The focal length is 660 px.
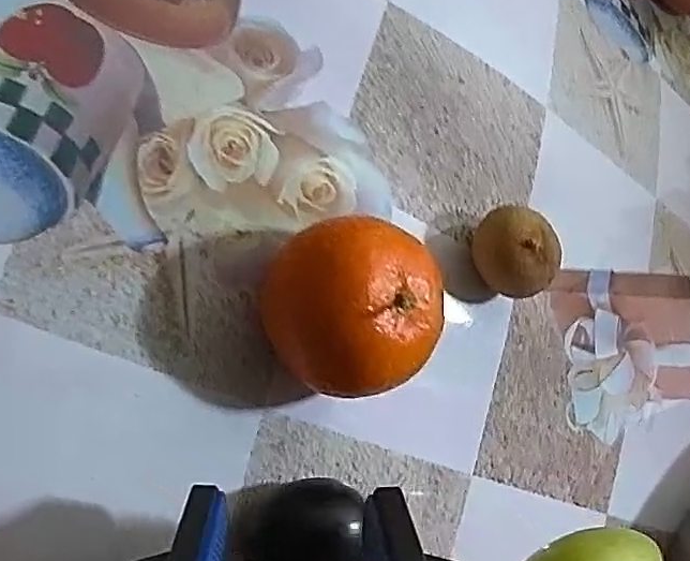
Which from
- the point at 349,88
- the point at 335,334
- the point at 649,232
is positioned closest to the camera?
the point at 335,334

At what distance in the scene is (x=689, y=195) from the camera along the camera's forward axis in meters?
0.255

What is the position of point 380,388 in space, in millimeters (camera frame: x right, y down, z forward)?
(8, 23, 139)

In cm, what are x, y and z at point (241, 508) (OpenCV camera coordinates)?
(-2.3, 5.2, 14.4)

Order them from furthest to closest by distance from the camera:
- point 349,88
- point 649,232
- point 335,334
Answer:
point 649,232 > point 349,88 > point 335,334

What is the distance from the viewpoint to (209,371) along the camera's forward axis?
0.476 ft

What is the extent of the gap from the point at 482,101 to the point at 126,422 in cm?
14.0

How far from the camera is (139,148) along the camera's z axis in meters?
0.143

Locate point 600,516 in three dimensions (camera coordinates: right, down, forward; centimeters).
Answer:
(8.9, 7.9, 20.3)

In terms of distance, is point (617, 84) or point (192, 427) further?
point (617, 84)

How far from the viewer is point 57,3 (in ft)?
0.453

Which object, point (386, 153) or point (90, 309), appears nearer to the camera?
point (90, 309)

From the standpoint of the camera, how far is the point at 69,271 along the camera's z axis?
13.3 centimetres

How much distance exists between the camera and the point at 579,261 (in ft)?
0.693

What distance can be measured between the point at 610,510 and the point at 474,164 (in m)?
0.126

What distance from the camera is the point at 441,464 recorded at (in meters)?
0.173

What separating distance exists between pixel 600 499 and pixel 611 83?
0.155 m

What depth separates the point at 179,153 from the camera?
5.82 inches

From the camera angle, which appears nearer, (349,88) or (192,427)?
(192,427)

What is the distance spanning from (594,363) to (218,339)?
0.129 metres

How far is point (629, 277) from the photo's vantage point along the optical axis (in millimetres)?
225

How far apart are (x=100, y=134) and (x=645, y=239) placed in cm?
19.5
